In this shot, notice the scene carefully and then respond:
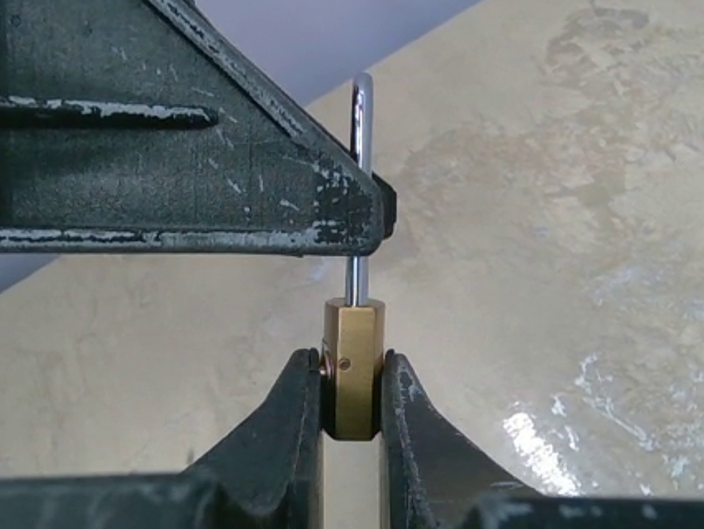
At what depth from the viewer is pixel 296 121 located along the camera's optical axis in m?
0.114

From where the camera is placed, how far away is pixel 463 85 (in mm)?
472

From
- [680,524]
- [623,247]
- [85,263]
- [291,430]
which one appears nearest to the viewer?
[680,524]

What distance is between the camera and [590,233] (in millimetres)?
369

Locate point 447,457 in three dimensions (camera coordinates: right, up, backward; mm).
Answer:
(13, -26, -85)

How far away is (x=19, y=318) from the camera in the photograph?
19.55 inches

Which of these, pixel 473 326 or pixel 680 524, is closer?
pixel 680 524

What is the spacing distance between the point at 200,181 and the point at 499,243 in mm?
294

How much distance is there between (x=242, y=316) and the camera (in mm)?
423

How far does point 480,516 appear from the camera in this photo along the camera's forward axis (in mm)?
40

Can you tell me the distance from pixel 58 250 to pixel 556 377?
0.275 meters

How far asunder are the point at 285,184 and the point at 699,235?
0.304 meters

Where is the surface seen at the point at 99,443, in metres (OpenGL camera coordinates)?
(-0.158, -0.113, -0.404)

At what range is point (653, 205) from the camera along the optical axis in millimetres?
365

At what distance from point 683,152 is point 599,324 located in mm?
123

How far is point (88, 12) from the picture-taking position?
112 millimetres

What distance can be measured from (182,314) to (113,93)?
13.43 inches

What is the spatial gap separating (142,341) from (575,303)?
280 mm

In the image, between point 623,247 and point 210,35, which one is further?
point 623,247

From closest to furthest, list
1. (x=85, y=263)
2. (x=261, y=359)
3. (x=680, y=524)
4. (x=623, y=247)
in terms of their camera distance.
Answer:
(x=680, y=524) → (x=623, y=247) → (x=261, y=359) → (x=85, y=263)

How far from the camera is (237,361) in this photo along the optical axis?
40.4 cm

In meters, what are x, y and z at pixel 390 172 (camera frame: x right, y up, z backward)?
(0.027, 0.062, -0.448)
